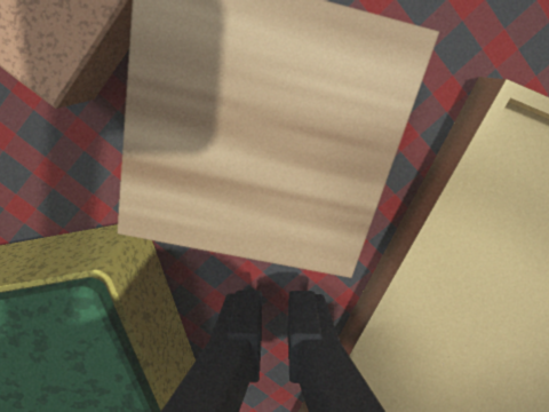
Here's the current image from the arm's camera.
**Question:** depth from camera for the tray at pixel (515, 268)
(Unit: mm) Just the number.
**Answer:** 125

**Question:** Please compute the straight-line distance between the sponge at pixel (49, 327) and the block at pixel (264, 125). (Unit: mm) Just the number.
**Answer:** 72

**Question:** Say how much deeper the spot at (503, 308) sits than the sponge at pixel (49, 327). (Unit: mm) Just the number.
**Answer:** 42

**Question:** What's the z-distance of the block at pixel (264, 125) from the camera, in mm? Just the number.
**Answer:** 71

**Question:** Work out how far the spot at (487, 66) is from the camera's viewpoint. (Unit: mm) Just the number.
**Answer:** 102

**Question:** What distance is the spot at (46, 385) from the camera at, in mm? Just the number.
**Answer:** 96

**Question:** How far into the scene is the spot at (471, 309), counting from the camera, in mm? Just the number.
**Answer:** 131

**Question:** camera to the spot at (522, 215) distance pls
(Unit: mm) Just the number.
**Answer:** 117

